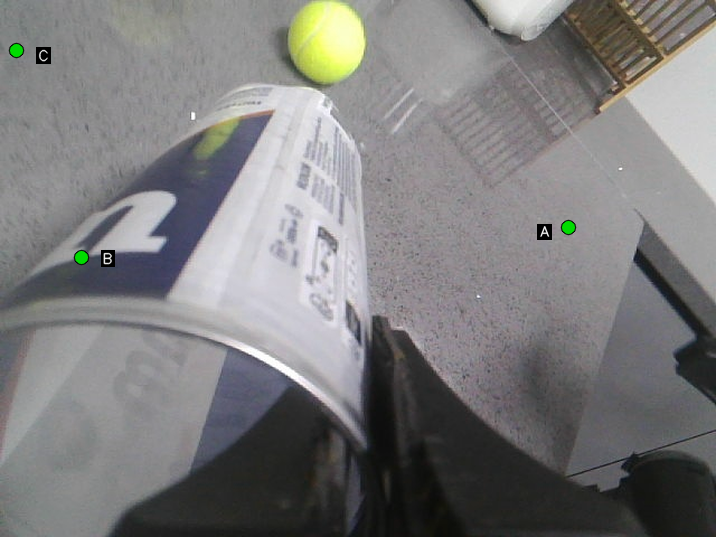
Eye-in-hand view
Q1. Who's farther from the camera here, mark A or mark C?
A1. mark A

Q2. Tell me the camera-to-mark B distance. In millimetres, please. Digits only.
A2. 95

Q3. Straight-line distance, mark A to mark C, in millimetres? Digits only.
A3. 571

